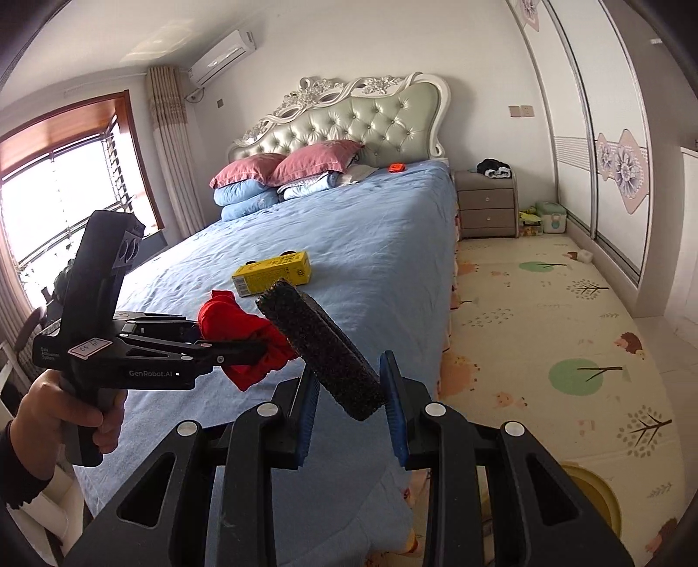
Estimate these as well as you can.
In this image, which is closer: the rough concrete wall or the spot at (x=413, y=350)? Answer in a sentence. I'd need a view that shows the rough concrete wall, and this one doesn't.
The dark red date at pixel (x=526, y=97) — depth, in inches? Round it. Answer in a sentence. I'd need a view that shows the dark red date, and this one doesn't.
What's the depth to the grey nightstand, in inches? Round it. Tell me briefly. 59 inches, roughly.
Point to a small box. (x=550, y=218)
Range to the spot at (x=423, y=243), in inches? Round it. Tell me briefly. 22 inches, roughly.
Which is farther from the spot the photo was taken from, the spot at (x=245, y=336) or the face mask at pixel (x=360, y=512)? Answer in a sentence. I can't spot any face mask.
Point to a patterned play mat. (x=545, y=332)
